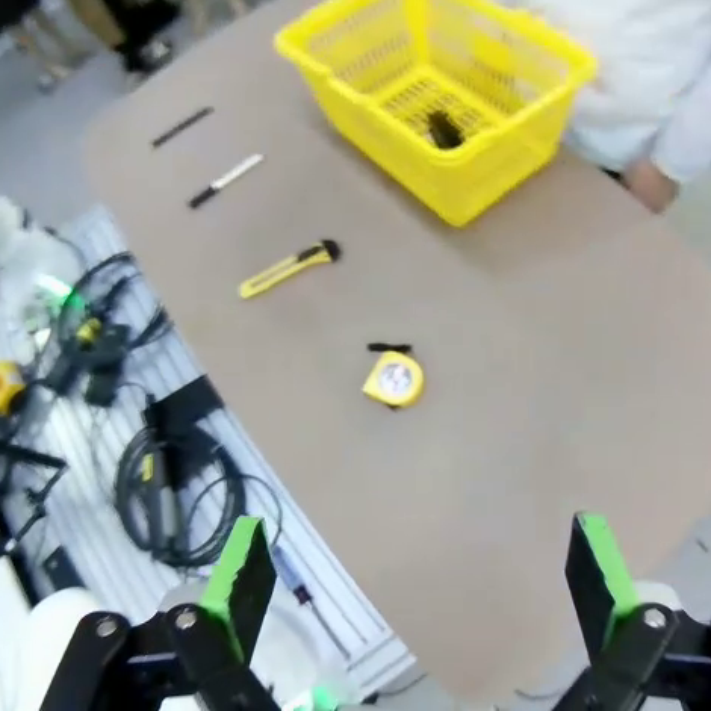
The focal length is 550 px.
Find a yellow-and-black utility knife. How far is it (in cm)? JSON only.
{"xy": [288, 267], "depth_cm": 70.5}
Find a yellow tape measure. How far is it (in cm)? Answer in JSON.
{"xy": [392, 378], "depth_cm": 62.2}
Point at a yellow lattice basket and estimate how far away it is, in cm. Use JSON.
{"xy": [439, 91], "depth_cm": 79.0}
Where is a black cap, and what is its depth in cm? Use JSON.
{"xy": [226, 180], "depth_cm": 78.1}
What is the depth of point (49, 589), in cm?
71.9
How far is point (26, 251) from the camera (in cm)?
79.1
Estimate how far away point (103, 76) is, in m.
2.38
